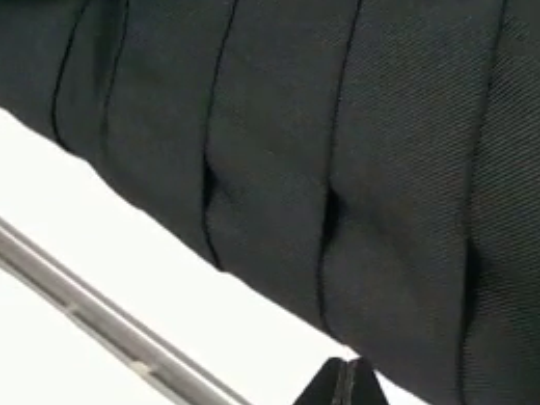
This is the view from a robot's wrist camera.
Give me the depth of the surface at (457, 271). Don't use digits. twenty centimetres
the depth at the surface at (347, 65)? Don't use digits. twenty-two centimetres
Find the distance between the surface at (65, 109) and the camera. Don't use digits. thirty-one centimetres
